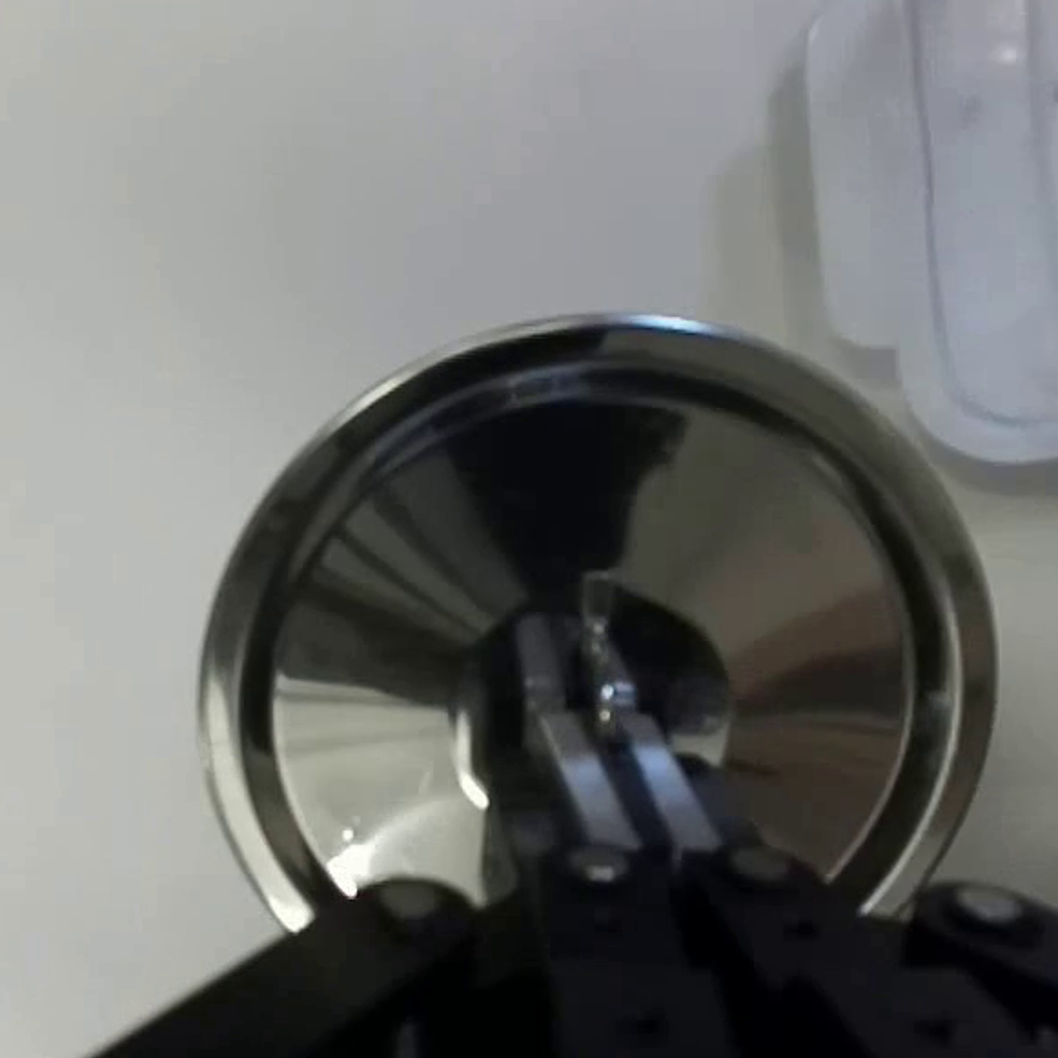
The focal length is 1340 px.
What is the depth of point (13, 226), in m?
0.29
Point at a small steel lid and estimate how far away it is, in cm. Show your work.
Position in the image: (625, 457)
Endpoints: (208, 630), (987, 603)
Span in the image = sqrt((987 - 208)^2 + (630 - 603)^2) = 779 px
Actual span: about 10.2 cm
Depth = focal length * actual span / span in the image = 1340 * 10.2 / 779 = 17.5 cm
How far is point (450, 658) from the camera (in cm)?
18.1
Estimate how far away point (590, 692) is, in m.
0.17
